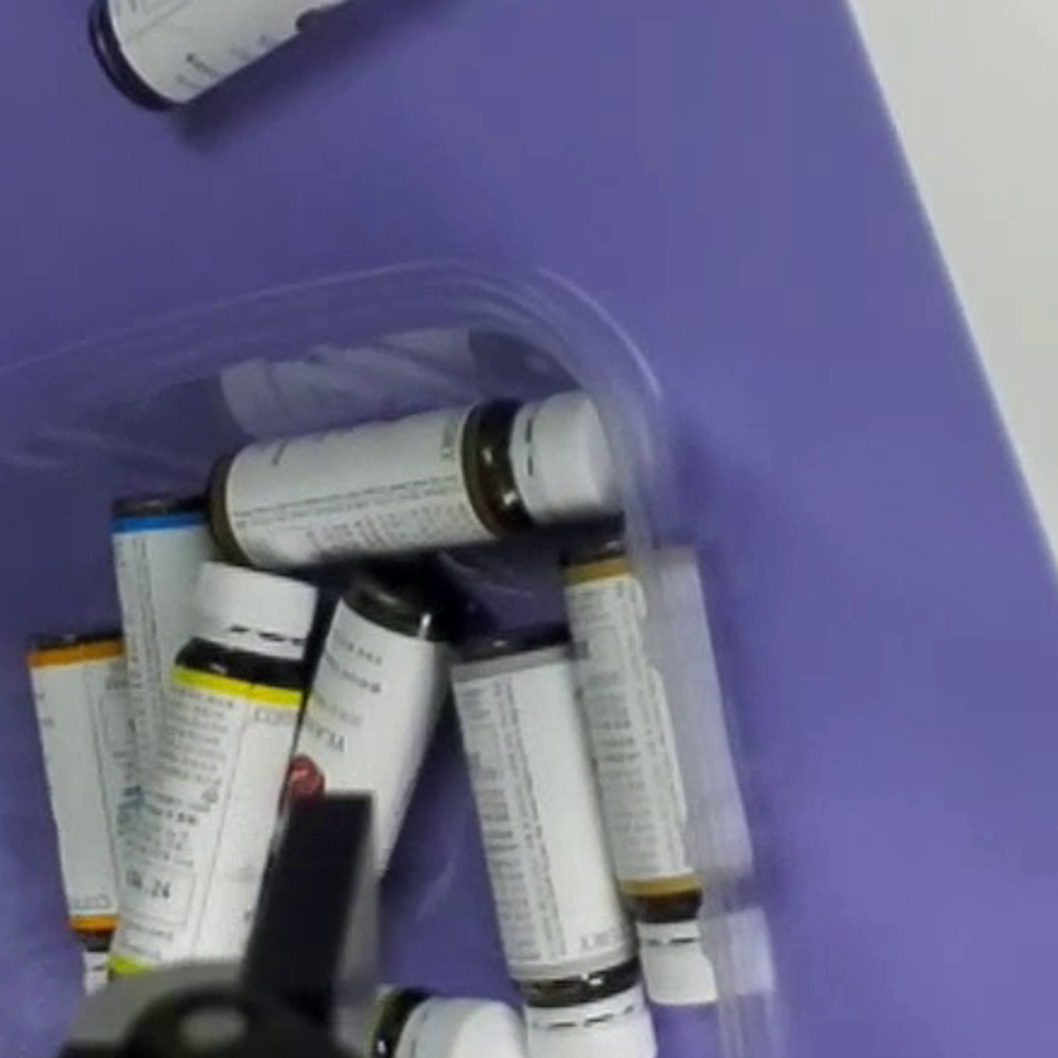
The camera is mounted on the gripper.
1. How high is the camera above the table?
28.5 centimeters
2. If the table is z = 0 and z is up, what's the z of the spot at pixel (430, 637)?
1.9 centimeters
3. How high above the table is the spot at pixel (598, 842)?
1.9 centimeters
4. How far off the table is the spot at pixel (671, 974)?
2.0 centimeters
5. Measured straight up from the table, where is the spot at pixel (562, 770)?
2.2 centimeters
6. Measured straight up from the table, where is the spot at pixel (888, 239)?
0.0 centimeters
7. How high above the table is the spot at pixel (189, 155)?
0.0 centimeters
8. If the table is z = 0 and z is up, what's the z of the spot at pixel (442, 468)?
2.5 centimeters
